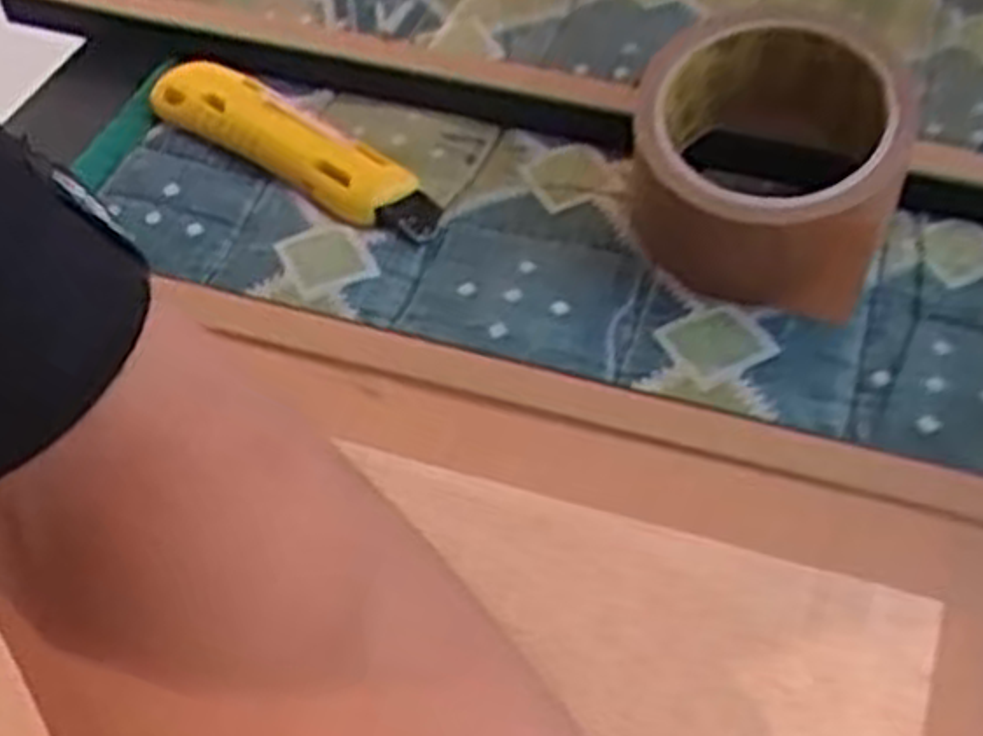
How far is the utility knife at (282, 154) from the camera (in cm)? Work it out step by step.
Opposite edges: (162, 74), (438, 230)
True size across the line of sight ~ 12.8 cm
Apparent size = sqrt((438 - 162)**2 + (230 - 74)**2) = 317 px
Focal length ~ 1220 px
Depth = focal length * true size / apparent size = 1220 * 12.8 / 317 = 49.3 cm
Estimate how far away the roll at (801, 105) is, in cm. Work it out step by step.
Opposite edges: (772, 8), (772, 308)
True size across the line of sight ~ 10.6 cm
Apparent size = 308 - 8 = 300 px
Depth = focal length * true size / apparent size = 1220 * 10.6 / 300 = 43.1 cm
